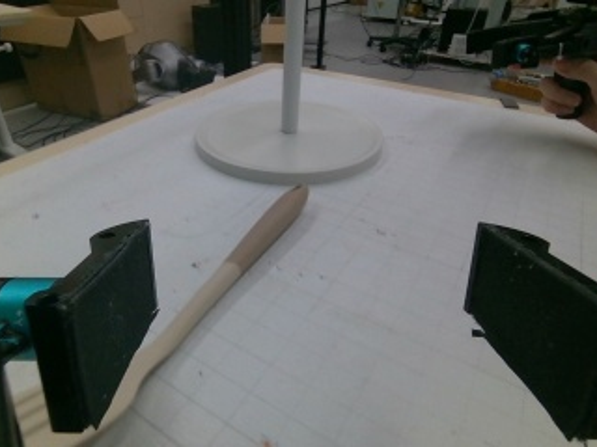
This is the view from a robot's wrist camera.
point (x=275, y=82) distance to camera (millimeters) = 649
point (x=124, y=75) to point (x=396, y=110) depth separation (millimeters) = 1569
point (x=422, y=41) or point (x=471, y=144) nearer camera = point (x=471, y=144)
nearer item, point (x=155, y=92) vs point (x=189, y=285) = point (x=189, y=285)
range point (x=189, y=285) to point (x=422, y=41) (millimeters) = 3607
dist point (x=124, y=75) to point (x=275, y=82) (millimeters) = 1828
